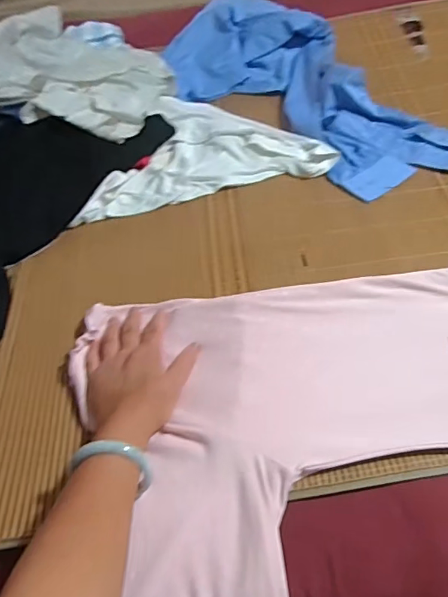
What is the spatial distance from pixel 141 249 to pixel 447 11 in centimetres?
85.9

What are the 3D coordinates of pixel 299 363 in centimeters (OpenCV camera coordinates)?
(8.3, 7.2, 51.6)

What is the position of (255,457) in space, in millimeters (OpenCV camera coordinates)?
(31, 155, 455)

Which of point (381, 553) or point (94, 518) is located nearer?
point (94, 518)

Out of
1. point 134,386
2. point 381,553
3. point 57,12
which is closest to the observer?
point 381,553

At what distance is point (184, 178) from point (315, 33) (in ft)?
1.536

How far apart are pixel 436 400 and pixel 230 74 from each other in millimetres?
770

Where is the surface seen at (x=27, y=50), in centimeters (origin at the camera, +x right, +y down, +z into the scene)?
(-38.2, -48.6, 104.5)

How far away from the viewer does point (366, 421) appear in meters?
0.470

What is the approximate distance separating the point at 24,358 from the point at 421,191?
601mm

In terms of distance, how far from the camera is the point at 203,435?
483 mm

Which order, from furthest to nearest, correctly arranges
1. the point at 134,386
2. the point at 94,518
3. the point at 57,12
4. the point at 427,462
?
the point at 57,12
the point at 134,386
the point at 427,462
the point at 94,518

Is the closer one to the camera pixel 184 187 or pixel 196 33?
pixel 184 187

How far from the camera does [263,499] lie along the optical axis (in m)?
0.426

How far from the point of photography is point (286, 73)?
962mm

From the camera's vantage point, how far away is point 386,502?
16.64 inches

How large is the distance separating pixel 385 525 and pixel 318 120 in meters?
0.656

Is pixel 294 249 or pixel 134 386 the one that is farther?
pixel 294 249

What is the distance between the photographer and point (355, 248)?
25.98 inches

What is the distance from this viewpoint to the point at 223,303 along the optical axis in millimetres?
591

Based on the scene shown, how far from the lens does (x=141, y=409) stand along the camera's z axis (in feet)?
1.594

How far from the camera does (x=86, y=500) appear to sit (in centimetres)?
37.4

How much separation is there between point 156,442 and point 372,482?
8.62 inches
